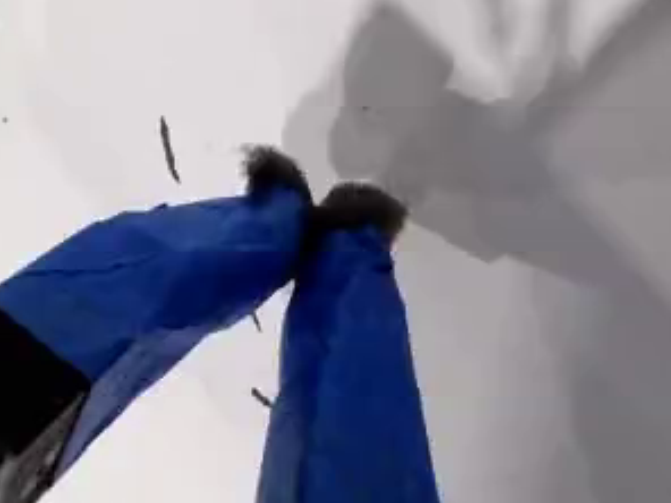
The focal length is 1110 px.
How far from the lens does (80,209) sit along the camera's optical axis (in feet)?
0.795

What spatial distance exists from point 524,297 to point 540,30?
0.040 metres

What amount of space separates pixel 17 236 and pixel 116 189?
0.044m

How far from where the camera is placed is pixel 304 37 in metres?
0.188

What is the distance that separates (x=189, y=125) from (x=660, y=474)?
106 millimetres

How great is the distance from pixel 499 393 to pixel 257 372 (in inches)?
2.25

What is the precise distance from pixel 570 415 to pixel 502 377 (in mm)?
13

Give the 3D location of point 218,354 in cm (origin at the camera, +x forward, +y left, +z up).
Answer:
(22.4, 2.4, -2.1)

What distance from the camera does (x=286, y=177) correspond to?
0.648 ft

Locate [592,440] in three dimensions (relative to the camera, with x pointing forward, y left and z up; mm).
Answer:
(170, -39, -29)

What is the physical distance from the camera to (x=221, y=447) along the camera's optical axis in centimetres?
23.1

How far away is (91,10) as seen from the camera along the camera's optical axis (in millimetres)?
223

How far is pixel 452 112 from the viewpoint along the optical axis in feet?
0.564

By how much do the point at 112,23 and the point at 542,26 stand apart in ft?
0.315

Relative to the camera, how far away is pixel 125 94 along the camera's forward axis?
0.729 ft

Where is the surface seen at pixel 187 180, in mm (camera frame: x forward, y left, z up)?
(216, 29, 14)

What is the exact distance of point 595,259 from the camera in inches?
6.38

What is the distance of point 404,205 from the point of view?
0.182 metres
